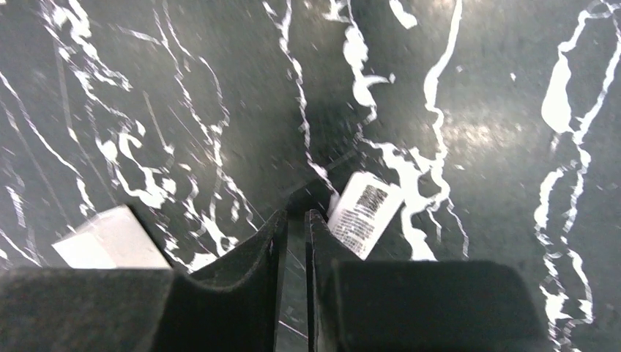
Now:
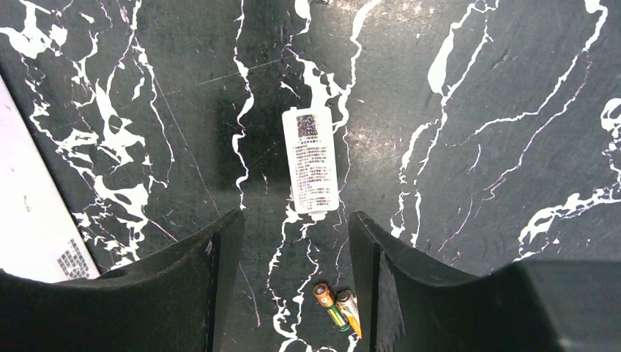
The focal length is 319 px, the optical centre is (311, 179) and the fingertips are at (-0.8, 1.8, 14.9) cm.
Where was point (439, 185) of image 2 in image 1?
[606, 238]
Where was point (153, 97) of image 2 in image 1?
[249, 216]
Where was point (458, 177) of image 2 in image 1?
out of view
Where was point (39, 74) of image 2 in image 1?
[165, 219]
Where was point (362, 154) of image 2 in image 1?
[478, 222]
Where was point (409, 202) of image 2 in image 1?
[564, 265]
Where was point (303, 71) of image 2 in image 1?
[382, 155]
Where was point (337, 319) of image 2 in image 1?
out of view
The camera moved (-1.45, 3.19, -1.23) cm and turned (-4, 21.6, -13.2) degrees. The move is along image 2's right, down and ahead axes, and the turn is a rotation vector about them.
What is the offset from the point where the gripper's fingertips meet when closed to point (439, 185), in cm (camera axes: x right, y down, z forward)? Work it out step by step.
In image 1: (606, 238)
Lens distortion: small
Without the rotation = (606, 238) rotated by (4, -21.6, 13.2) degrees = (420, 245)
Disparity in y = 245 - 185 = 60 px
Pixels from centre = 245 - 179 = 66 px
Depth = (focal length * move down - pixels from centre * move ahead) / disparity = (319 * 3.19 - 66 * (-1.23)) / 60 = (1017.61 - (-81.18)) / 60 = 1098.79 / 60 = 18.3 cm
Right of the camera = (x - centre x) * depth / focal length = (439 - 311) * 18.3 / 319 = 7.3 cm
Down from the camera = (y - centre y) * depth / focal length = (185 - 179) * 18.3 / 319 = 0.3 cm
From the fingertips = (right, down, depth) - fingertips = (7.3, 0.3, 18.3) - (-0.8, 1.8, 14.9) = (8.1, -1.5, 3.4) cm
Would the fingertips close on that exact spot? no
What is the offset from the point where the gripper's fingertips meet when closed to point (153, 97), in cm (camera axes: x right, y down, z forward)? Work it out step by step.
In image 1: (249, 216)
Lens distortion: small
Without the rotation = (249, 216) rotated by (4, -21.6, 13.2) degrees = (103, 165)
Disparity in y = 165 - 97 = 68 px
Pixels from centre = 165 - 179 = -14 px
Depth = (focal length * move down - pixels from centre * move ahead) / disparity = (319 * 3.19 - (-14) * (-1.23)) / 68 = (1017.61 - 17.22) / 68 = 1000.39 / 68 = 14.7 cm
Right of the camera = (x - centre x) * depth / focal length = (153 - 311) * 14.7 / 319 = -7.3 cm
Down from the camera = (y - centre y) * depth / focal length = (97 - 179) * 14.7 / 319 = -3.8 cm
From the fingertips = (right, down, depth) - fingertips = (-7.3, -3.8, 14.7) - (-0.8, 1.8, 14.9) = (-6.5, -5.6, -0.2) cm
Would the fingertips close on that exact spot? no
